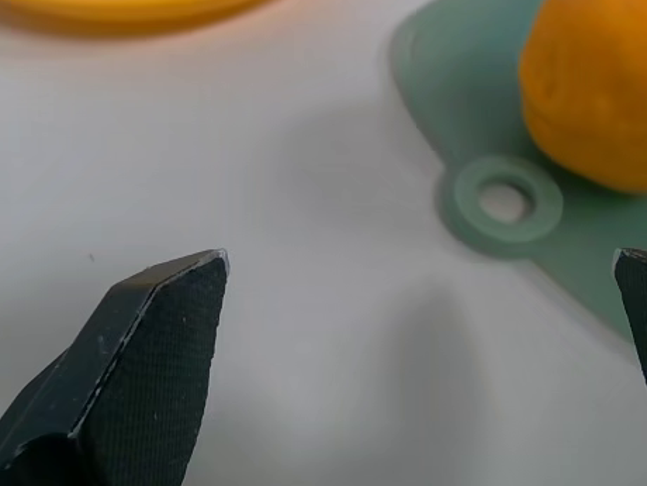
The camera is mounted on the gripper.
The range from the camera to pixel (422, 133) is 192mm.
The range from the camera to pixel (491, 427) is 136mm.
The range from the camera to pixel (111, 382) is 65mm.
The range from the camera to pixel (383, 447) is 135mm.
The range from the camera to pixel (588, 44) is 137mm.
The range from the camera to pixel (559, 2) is 146mm.
